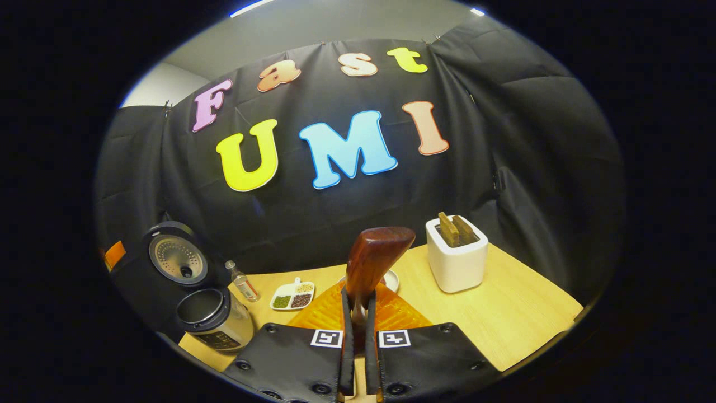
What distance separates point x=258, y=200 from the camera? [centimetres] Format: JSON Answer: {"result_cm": 69.5}
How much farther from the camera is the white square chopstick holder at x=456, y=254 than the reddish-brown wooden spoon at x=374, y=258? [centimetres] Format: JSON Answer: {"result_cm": 23.3}
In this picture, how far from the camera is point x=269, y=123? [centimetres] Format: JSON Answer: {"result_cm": 64.2}
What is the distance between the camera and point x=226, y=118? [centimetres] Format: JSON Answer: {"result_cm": 60.7}
